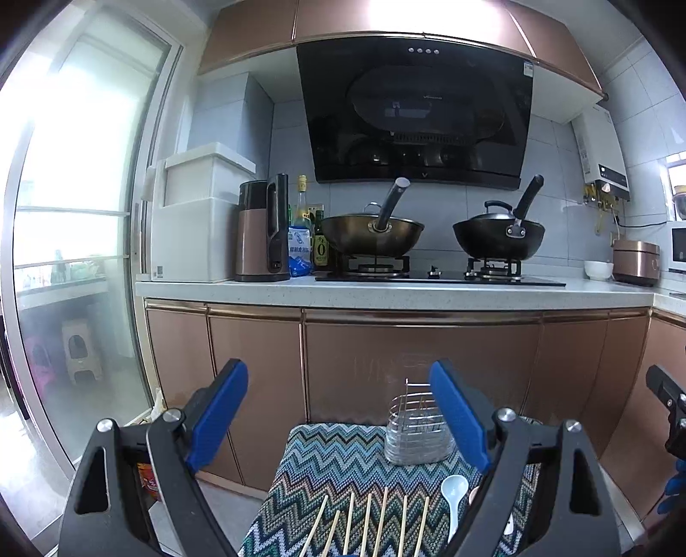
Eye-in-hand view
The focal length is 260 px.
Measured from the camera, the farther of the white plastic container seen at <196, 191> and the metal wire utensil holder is the white plastic container.
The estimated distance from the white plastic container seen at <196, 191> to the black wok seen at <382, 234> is fifty-one centimetres.
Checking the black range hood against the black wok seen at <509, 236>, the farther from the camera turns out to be the black range hood.
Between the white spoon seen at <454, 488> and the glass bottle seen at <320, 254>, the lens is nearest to the white spoon.
